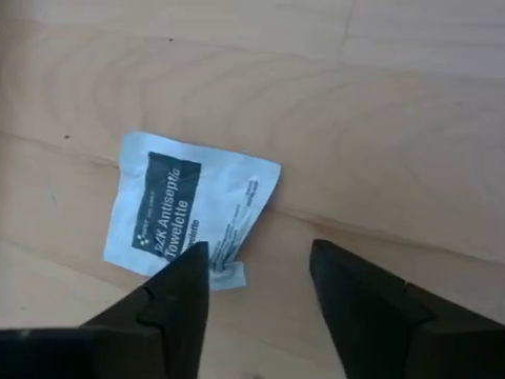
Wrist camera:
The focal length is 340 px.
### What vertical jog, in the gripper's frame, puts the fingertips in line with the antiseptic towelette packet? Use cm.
Around 1.4 cm up, I think.

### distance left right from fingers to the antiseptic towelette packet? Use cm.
Probably 2.3 cm left.

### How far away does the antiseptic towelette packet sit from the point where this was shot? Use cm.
I'd say 10.8 cm.

